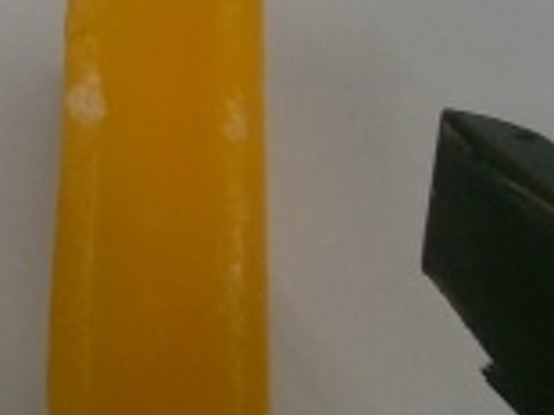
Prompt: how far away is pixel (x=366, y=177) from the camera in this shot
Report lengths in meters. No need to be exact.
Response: 0.18 meters

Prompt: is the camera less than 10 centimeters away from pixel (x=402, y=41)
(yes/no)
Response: no

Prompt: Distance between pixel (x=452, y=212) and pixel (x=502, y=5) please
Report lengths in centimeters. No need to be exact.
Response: 11 centimeters

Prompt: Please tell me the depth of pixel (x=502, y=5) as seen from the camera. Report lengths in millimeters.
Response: 189 millimeters

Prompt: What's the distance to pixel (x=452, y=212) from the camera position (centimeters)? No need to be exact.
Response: 10 centimeters

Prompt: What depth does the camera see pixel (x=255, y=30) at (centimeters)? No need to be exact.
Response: 11 centimeters

